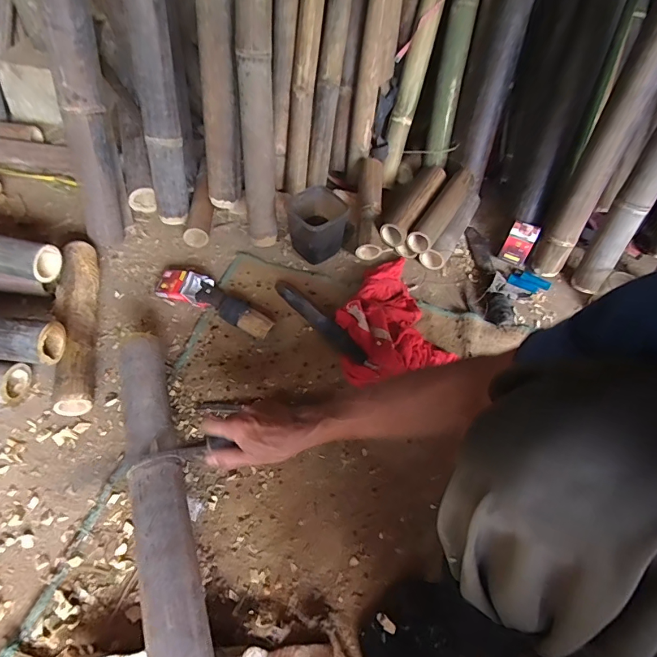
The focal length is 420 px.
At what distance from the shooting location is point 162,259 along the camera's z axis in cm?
89.2

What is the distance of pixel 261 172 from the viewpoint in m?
0.838

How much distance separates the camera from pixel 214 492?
0.639 meters

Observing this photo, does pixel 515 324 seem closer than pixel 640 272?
Yes

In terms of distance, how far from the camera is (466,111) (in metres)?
1.007

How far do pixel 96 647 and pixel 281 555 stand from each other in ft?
0.802

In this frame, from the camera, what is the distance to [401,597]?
57.8cm

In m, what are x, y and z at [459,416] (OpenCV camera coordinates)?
(0.138, 0.093, 0.435)

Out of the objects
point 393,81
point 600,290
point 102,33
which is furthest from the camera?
point 102,33

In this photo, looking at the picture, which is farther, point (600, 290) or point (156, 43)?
point (600, 290)

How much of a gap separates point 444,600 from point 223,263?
0.729m

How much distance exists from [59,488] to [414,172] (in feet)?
3.265

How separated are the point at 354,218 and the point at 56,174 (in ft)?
2.393

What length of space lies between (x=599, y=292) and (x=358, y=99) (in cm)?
69.7

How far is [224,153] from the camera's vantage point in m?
0.839

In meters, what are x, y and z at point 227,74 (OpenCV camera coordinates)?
(-0.184, -0.462, 0.755)

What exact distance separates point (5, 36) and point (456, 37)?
108.1 centimetres

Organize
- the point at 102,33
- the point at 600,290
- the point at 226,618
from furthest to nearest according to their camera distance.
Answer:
the point at 102,33 → the point at 600,290 → the point at 226,618

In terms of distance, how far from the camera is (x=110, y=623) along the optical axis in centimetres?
53.2

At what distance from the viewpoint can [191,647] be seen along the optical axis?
17.35 inches

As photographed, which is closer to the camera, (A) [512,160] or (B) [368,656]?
(B) [368,656]

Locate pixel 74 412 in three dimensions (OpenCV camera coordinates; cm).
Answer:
(-41.3, 13.6, 67.4)

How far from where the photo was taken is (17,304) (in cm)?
81.3
